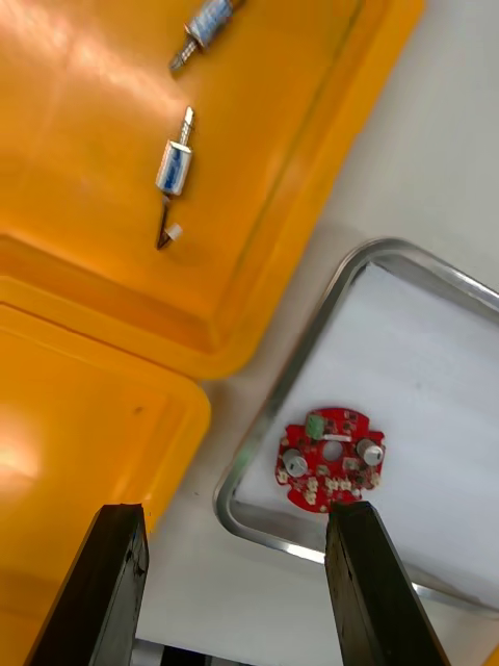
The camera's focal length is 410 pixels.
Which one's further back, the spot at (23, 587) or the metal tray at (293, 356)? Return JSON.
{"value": "spot at (23, 587)"}

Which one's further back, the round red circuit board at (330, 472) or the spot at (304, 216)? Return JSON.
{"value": "round red circuit board at (330, 472)"}

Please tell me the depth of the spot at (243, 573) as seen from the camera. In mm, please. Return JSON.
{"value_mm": 374}

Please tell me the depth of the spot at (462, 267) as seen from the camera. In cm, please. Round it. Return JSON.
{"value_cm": 32}

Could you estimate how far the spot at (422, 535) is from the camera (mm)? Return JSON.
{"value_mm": 378}

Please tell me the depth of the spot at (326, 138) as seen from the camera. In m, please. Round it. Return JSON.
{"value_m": 0.22}

